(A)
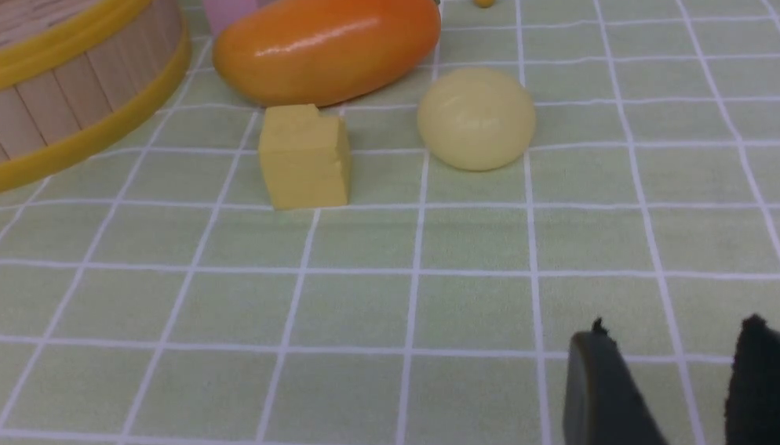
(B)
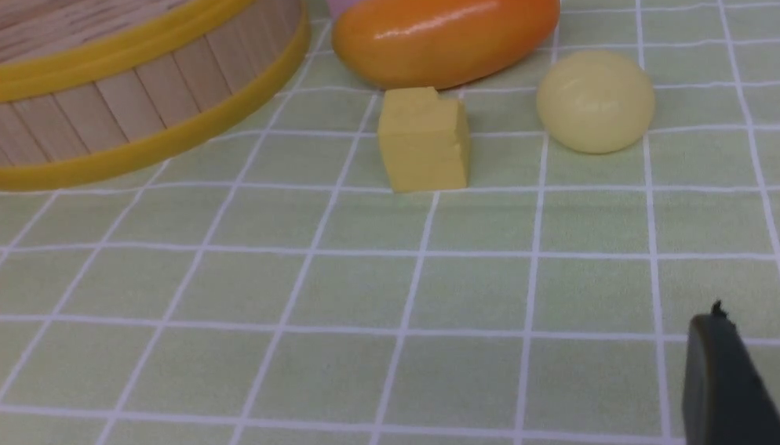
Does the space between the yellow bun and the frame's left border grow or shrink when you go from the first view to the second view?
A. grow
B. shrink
A

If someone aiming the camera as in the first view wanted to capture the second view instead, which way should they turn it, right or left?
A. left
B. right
A

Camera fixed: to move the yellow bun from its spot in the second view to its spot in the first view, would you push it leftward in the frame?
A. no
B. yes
B

